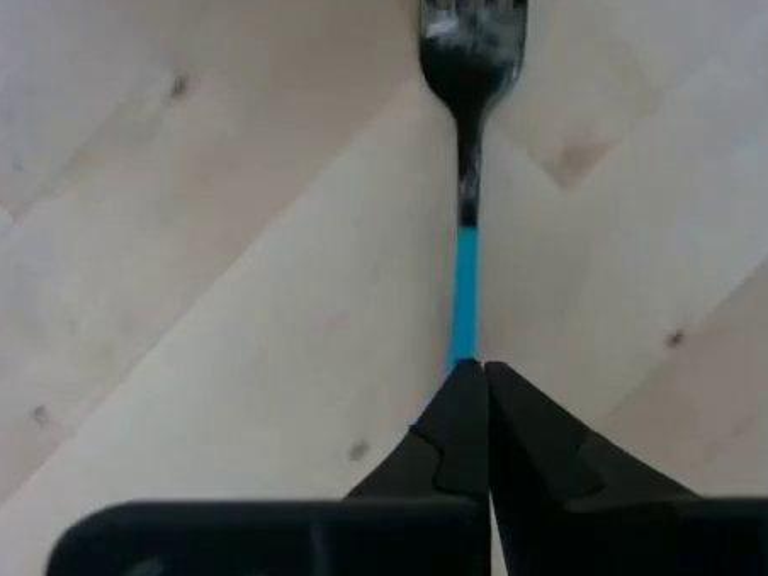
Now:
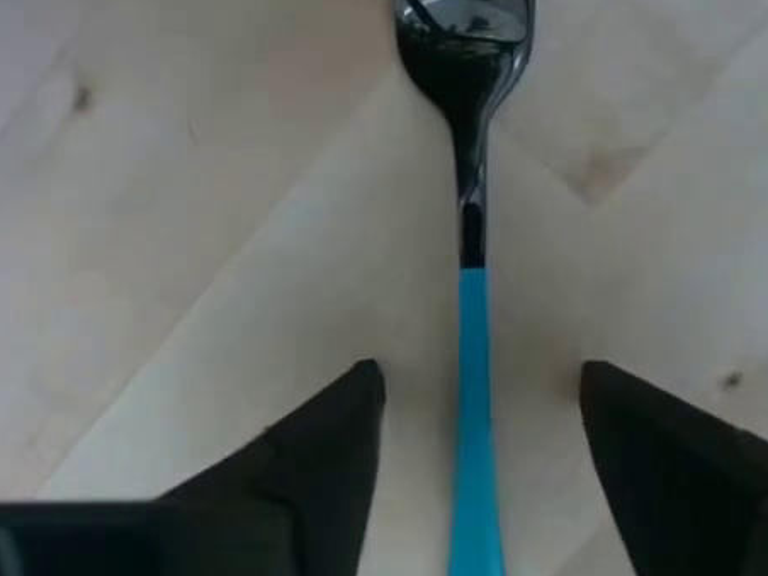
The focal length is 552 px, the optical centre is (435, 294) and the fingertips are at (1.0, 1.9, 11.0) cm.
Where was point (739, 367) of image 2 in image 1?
[681, 327]
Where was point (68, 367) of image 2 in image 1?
[141, 298]
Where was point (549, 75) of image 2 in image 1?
[537, 85]
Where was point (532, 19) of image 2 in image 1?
[524, 39]
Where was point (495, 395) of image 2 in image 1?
[481, 345]
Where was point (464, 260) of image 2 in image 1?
[460, 225]
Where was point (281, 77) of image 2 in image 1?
[326, 78]
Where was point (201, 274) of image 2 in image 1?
[250, 230]
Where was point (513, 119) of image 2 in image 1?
[508, 120]
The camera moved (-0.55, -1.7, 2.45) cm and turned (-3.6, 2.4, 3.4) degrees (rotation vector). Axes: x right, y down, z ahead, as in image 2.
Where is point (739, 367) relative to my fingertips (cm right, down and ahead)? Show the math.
In image 1: (681, 327)
Lens distortion: small
With the camera's turn undone = (681, 327) rotated by (3.6, -2.4, -3.4) degrees = (654, 278)
Parallax in y = 278 - 367 = -89 px
Pixels from centre = 278 - 294 = -16 px
Depth = (focal length * move down - pixels from centre * move ahead) / parallax = (552 * (-1.7) - (-16) * 2.45) / (-89) = (-938.4 - (-39.2)) / (-89) = -899.2 / (-89) = 10.1 cm
Right of the camera = (x - centre x) * depth / focal length = (739 - 435) * 10.1 / 552 = 5.6 cm
Down from the camera = (y - centre y) * depth / focal length = (367 - 294) * 10.1 / 552 = 1.3 cm
Offset = (right, down, depth) - fingertips = (5.6, 1.3, 10.1) - (1.0, 1.9, 11.0) = (4.6, -0.6, -0.9) cm
Is that point where the fingertips would close? maybe
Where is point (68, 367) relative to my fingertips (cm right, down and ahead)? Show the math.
In image 1: (141, 298)
Lens distortion: small
With the camera's turn undone = (141, 298) rotated by (3.6, -2.4, -3.4) degrees = (110, 282)
Parallax in y = 282 - 367 = -85 px
Pixels from centre = 282 - 294 = -12 px
Depth = (focal length * move down - pixels from centre * move ahead) / parallax = (552 * (-1.7) - (-12) * 2.45) / (-85) = (-938.4 - (-29.4)) / (-85) = -909 / (-85) = 10.7 cm
Right of the camera = (x - centre x) * depth / focal length = (68 - 435) * 10.7 / 552 = -7.1 cm
Down from the camera = (y - centre y) * depth / focal length = (367 - 294) * 10.7 / 552 = 1.4 cm
Offset = (right, down, depth) - fingertips = (-7.1, 1.4, 10.7) - (1.0, 1.9, 11.0) = (-8.1, -0.5, -0.3) cm
Is that point where the fingertips would close? no
